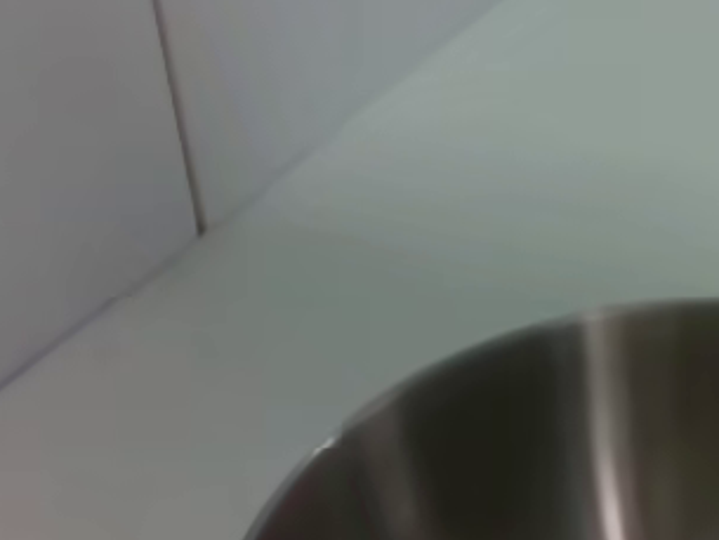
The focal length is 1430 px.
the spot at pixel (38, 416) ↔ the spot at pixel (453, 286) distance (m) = 0.157
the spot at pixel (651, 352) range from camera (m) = 0.362
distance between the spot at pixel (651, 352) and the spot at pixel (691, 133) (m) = 0.285
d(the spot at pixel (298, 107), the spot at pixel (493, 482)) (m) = 0.316
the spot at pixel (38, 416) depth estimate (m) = 0.508
